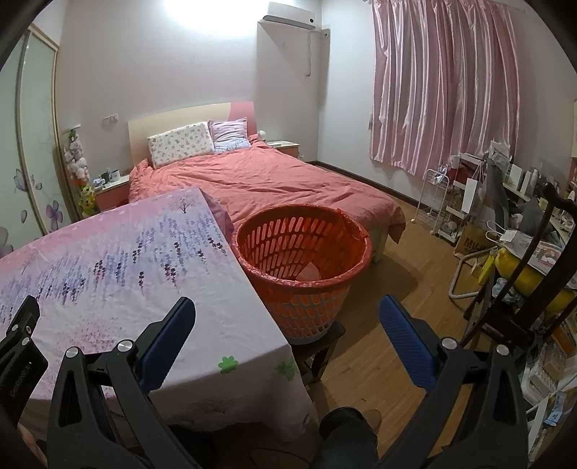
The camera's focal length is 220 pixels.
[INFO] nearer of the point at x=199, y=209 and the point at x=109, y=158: The point at x=199, y=209.
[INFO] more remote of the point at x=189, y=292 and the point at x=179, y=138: The point at x=179, y=138.
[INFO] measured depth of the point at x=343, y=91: 2.4 m.
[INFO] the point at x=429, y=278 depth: 1.3 m.
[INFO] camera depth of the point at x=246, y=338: 0.2 m.
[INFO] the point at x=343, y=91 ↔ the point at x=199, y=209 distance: 2.8 m.
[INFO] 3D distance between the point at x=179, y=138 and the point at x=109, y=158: 0.8 m.
